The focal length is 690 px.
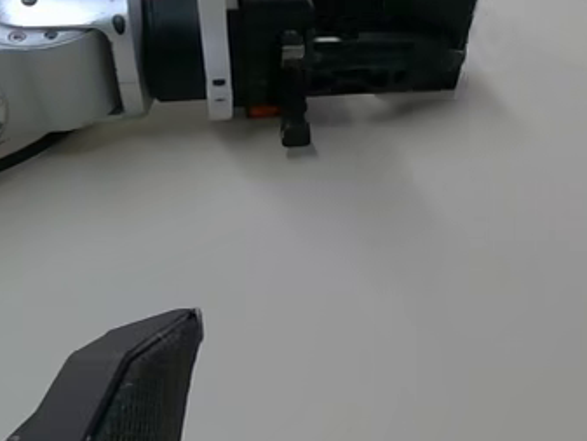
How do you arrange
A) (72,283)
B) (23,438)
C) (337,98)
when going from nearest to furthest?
(23,438) < (72,283) < (337,98)

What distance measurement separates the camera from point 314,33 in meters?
0.297

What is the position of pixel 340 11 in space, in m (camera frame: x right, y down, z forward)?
(0.021, -0.090, 0.301)

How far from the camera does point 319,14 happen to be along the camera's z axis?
0.982 feet

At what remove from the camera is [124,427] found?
72mm

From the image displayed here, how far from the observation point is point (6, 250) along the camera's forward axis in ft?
0.882

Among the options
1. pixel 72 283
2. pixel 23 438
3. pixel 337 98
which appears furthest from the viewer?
pixel 337 98

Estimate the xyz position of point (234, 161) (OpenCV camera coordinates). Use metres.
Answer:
(-0.025, -0.025, 0.301)

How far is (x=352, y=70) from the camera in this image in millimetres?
304

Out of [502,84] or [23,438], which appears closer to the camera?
[23,438]

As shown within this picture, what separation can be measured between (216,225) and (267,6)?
0.288ft

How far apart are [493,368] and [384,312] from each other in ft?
0.139

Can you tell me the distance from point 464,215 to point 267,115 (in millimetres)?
102

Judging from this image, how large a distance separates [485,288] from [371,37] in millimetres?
124

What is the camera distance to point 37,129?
0.968 ft

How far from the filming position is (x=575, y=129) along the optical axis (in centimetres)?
31.2

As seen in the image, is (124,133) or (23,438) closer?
(23,438)

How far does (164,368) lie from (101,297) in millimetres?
171

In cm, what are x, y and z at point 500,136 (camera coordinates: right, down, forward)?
(9.5, -3.8, 30.9)

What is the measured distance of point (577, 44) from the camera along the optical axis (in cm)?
36.6

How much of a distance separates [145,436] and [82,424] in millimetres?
12

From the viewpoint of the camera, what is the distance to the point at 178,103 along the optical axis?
33.1 centimetres

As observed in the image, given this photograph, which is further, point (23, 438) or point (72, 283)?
point (72, 283)
